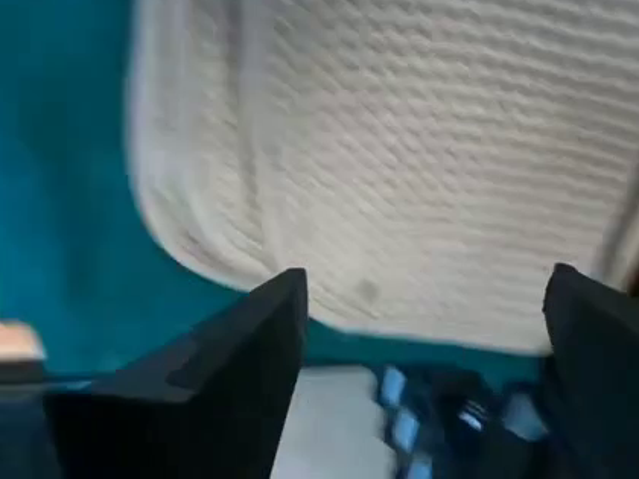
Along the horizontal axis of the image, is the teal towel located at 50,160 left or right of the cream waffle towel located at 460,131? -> left
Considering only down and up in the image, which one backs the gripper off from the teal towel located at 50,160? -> down
